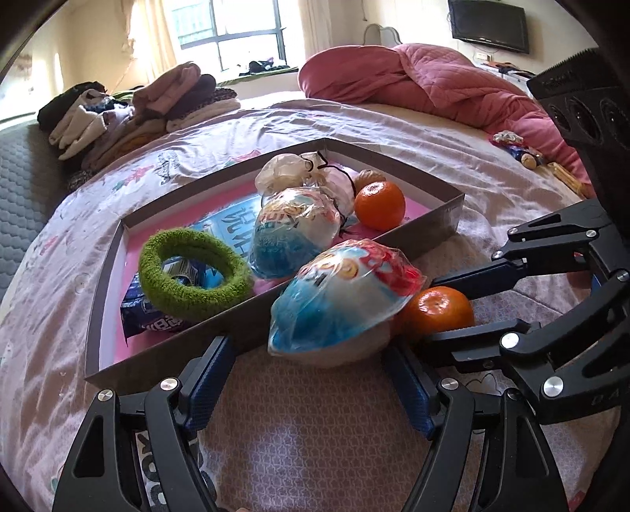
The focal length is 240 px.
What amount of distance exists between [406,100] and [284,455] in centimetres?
88.2

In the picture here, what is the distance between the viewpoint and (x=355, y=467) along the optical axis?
0.080 meters

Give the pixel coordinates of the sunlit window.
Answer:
(232, 34)

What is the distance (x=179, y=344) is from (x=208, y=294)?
0.031 m

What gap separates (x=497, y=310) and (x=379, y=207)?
0.111 metres

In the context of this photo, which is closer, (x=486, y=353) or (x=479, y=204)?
(x=486, y=353)

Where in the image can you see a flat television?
(490,23)

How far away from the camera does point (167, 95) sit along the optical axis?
2.444ft

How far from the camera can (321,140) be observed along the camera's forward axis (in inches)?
12.20

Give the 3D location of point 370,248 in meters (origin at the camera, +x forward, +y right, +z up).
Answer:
(0.098, 0.025, 0.009)

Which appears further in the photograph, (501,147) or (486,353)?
(501,147)

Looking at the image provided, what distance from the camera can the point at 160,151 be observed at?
0.533 meters

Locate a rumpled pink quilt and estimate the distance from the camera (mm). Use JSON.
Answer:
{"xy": [433, 79], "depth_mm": 467}

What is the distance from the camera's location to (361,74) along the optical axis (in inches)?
24.18

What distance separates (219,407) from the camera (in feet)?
0.347

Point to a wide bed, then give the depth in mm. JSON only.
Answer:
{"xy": [354, 134], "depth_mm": 401}

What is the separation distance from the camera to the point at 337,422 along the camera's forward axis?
0.096m

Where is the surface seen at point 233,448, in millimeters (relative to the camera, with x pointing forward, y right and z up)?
(89, -37, -85)

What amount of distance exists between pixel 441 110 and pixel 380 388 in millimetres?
776

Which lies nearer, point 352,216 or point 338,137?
point 352,216

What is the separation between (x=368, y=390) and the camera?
10.5cm
